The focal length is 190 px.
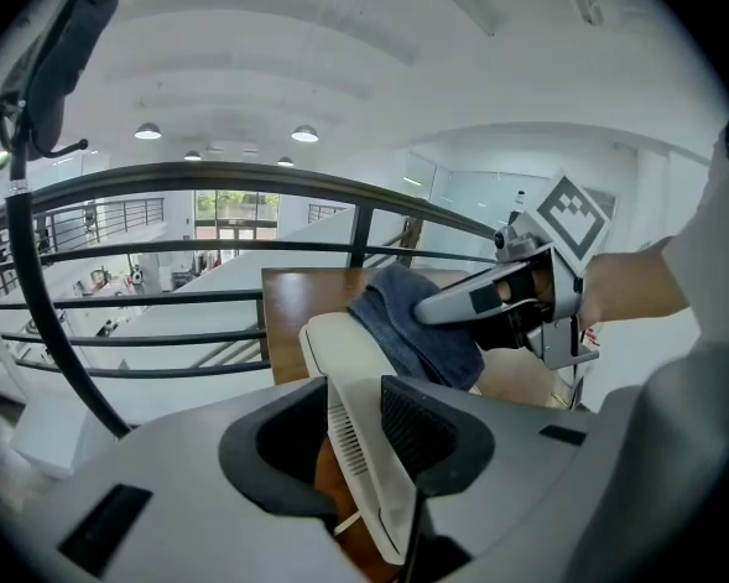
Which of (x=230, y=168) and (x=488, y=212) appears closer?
(x=230, y=168)

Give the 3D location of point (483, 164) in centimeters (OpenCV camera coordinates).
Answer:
(310.4, -327.2, 382.3)

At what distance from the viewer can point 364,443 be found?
9.6cm

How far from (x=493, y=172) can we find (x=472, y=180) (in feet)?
2.078

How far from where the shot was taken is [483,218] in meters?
4.388

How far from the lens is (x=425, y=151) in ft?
14.016

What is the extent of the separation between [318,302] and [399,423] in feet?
1.072

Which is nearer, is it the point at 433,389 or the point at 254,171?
the point at 433,389

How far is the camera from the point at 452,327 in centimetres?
16.9

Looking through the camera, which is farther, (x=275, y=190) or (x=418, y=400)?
(x=275, y=190)

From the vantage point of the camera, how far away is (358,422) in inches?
3.94

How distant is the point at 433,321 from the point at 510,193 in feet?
18.377

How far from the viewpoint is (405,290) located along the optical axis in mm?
181

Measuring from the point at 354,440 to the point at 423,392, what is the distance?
0.065 meters

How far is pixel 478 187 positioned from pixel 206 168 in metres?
5.963

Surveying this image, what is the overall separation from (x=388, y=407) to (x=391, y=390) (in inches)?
0.56

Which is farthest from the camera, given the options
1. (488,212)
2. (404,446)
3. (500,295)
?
(488,212)

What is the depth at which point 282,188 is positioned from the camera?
1.501 feet

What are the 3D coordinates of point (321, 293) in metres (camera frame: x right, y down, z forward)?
(-0.100, 0.006, 0.422)

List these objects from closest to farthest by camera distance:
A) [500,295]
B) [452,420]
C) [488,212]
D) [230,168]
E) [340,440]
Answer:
[452,420] → [340,440] → [500,295] → [230,168] → [488,212]

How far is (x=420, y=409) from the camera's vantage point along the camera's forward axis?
0.069 meters

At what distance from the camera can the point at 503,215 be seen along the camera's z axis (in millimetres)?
3944

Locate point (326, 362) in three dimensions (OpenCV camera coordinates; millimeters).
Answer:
(-26, 48, 120)
